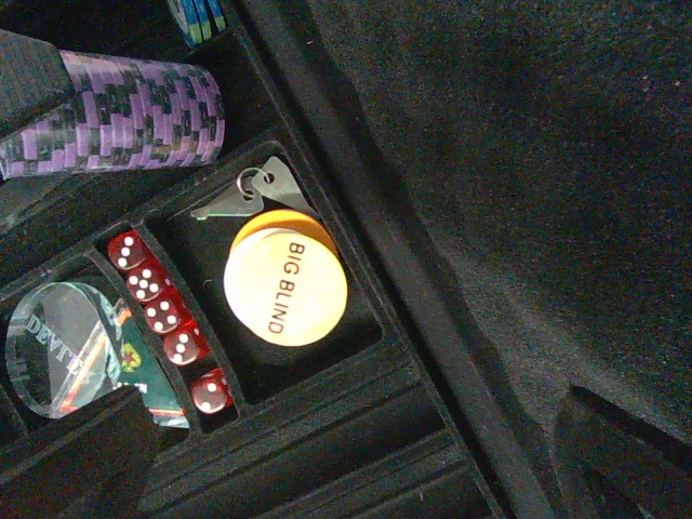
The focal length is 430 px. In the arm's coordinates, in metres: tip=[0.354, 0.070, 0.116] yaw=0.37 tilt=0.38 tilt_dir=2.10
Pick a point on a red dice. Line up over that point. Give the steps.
Red dice: at (212, 397)
Spot straight below the gripper: (365, 323)
Offset right in the image ≈ -0.067 m
Offset up in the image ≈ -0.033 m
Image right, in the arm's axes = (cos(yaw), sin(yaw)) = (cos(0.37), sin(0.37)) = (0.932, 0.362)
Image up, in the arm's axes = (-sin(yaw), cos(yaw)) = (-0.362, 0.932)
Move = offset right × image right + offset up × image up = -0.067 × (0.932, 0.362) + (-0.033) × (-0.362, 0.932) = (-0.050, -0.055) m
Goal = tip + move = (0.354, 0.070) + (-0.050, -0.055) = (0.304, 0.015) m
Length of the move = √((-0.050)² + (-0.055)²) = 0.074 m
Lined up already (within 0.02 m)? 0.074 ≥ 0.02, so no
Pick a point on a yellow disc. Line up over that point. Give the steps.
Yellow disc: at (284, 281)
Spot straight below the gripper: (365, 323)
Offset right in the image ≈ -0.032 m
Offset up in the image ≈ 0.019 m
Image right, in the arm's axes = (cos(yaw), sin(yaw)) = (cos(0.37), sin(0.37)) = (0.932, 0.362)
Image up, in the arm's axes = (-sin(yaw), cos(yaw)) = (-0.362, 0.932)
Move = offset right × image right + offset up × image up = -0.032 × (0.932, 0.362) + 0.019 × (-0.362, 0.932) = (-0.037, 0.006) m
Goal = tip + move = (0.354, 0.070) + (-0.037, 0.006) = (0.317, 0.076) m
Length of the move = √((-0.037)² + 0.006²) = 0.037 m
Lined up already (within 0.02 m)? 0.037 ≥ 0.02, so no
